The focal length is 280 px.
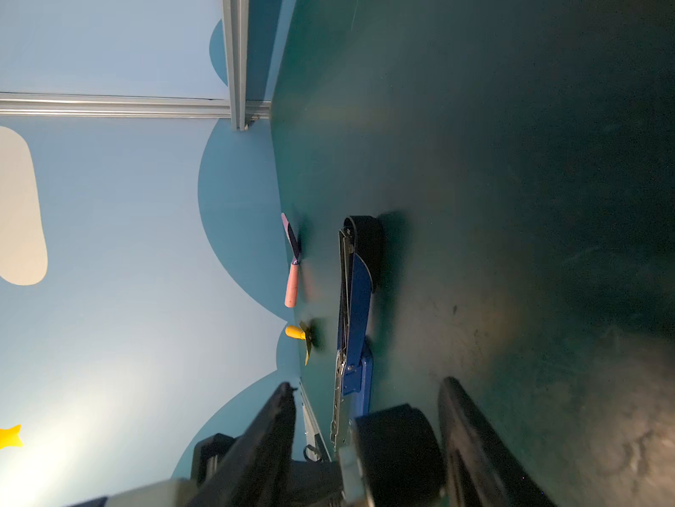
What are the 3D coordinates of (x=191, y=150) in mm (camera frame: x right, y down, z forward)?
(-369, -251, 746)

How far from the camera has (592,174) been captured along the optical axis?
0.08 meters

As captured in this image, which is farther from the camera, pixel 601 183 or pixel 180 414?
pixel 180 414

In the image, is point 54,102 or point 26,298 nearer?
point 54,102

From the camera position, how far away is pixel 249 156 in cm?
78.4

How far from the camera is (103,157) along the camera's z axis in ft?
2.29

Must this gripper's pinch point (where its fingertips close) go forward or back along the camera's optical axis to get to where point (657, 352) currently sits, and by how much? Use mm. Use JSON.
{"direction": "back", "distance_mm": 24}

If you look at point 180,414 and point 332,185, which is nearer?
point 332,185

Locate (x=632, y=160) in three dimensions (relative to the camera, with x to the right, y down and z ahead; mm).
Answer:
(83, -24, 71)

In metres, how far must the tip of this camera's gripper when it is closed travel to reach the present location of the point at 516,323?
0.07

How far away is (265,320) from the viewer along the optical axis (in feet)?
2.74

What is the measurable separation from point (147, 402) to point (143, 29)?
75.9cm

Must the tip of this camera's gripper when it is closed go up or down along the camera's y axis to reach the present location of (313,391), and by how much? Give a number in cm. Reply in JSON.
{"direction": "down", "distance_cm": 25.0}

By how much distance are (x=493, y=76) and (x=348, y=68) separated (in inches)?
6.60

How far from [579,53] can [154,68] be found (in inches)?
28.62

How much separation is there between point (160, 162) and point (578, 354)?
85.7cm

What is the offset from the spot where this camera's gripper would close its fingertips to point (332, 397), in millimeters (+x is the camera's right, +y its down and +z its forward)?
(-13, 180, 398)

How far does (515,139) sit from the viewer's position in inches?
4.04

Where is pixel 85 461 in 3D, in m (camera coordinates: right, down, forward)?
(-0.571, 0.442, 0.747)

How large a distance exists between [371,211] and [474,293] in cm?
12.1

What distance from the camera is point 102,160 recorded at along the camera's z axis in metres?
0.70

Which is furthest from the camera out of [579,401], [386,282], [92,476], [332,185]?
[92,476]

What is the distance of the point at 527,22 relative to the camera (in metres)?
0.09

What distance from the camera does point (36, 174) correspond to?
669mm

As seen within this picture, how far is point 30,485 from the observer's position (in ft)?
2.37

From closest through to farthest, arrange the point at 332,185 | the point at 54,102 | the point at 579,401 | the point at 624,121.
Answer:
the point at 624,121 → the point at 579,401 → the point at 332,185 → the point at 54,102

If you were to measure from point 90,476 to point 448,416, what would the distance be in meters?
0.99
